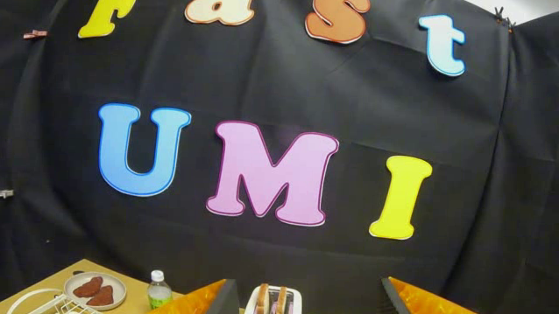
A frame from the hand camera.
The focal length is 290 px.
- What distance is the small bottle seen at [159, 289] from the camera at? I need it in metres. A rough figure will do.
- Roughly 0.53 metres.
- What distance is point [149, 223] from the camera at? I need it in metres. A rough figure will do.
- Roughly 0.78 metres.
- What distance is point [516, 310] from the camera at? I need it in metres. A rough figure will do.
- Roughly 0.50 metres.
- What distance is point [446, 177] from the camera at? I need it in metres. A rough figure will do.
- Roughly 0.79 metres.
- What distance is point [166, 137] from the camera at? I need it in metres. A rough figure will do.
- Roughly 0.77 metres.
